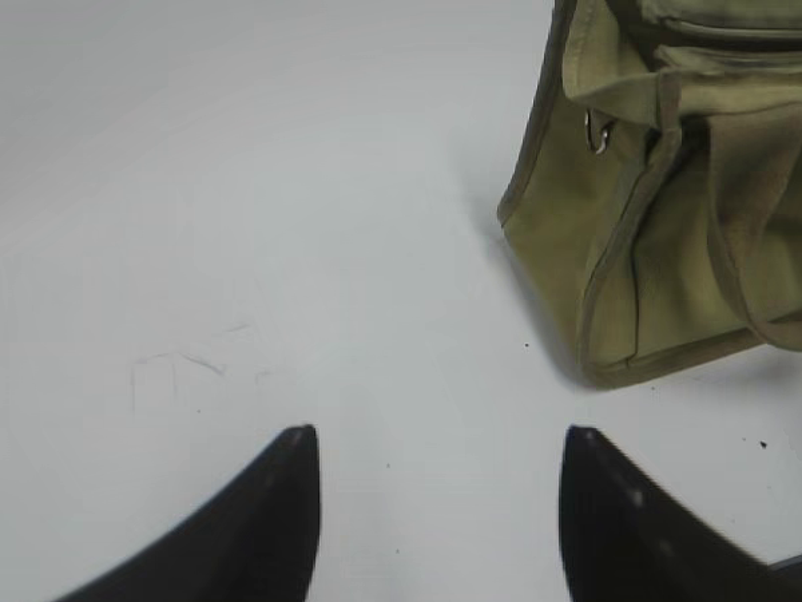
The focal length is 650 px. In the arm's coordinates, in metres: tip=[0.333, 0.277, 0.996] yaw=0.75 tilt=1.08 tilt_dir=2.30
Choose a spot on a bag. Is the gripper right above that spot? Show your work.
Bag: at (664, 241)
Going straight down, the gripper lands: below the image
Gap right in the image ≈ 0.105 m
Gap up in the image ≈ 0.162 m
Image right, in the arm's axes = (cos(yaw), sin(yaw)) = (cos(0.75), sin(0.75)) = (0.732, 0.682)
Image up, in the arm's axes = (-sin(yaw), cos(yaw)) = (-0.682, 0.732)
Move = gap right * image right + gap up * image up = 0.105 * (0.732, 0.682) + 0.162 * (-0.682, 0.732) = (-0.034, 0.190) m
New position = tip + move = (0.333, 0.277) + (-0.034, 0.190) = (0.299, 0.467) m
Distance to move = sqrt((-0.034)^2 + 0.190^2) = 0.193 m
Lined up (within 0.02 m)? 0.193 >= 0.02, so no
